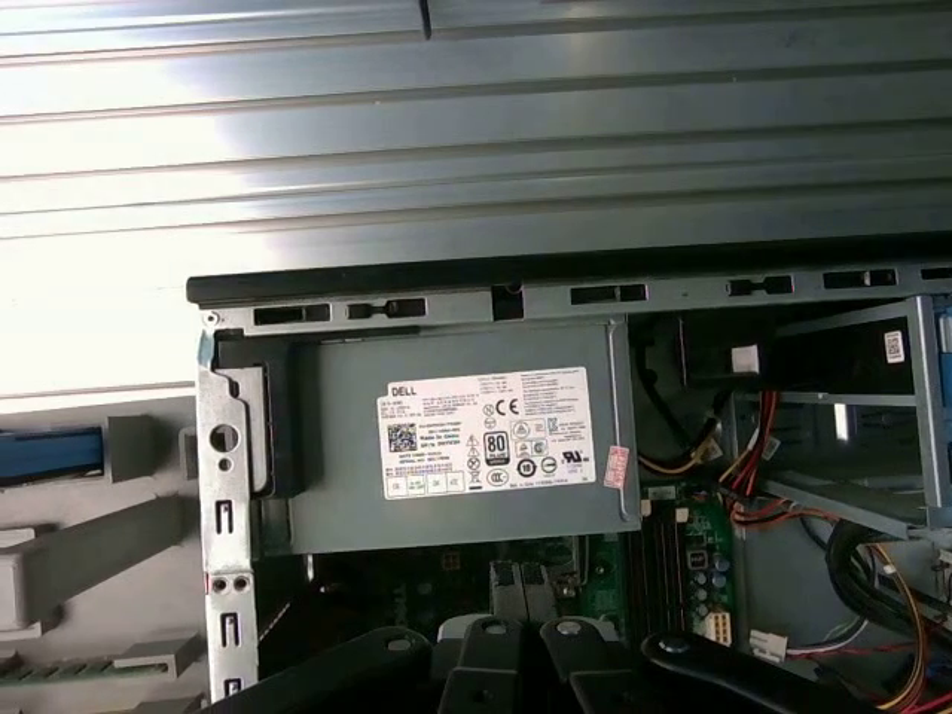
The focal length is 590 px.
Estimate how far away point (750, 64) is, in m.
0.386
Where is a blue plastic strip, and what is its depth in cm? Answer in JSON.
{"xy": [45, 455], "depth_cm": 28.8}
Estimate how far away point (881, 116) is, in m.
0.385
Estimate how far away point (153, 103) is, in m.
0.380
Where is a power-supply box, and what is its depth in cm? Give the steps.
Position in the image: (461, 430)
Opposite edges: (300, 446), (633, 424)
Size in the image = sqrt((633 - 300)^2 + (446 - 424)^2) = 334 px
Actual size ≈ 12.2 cm
Depth = focal length * actual size / size in the image = 590 * 12.2 / 334 = 21.6 cm
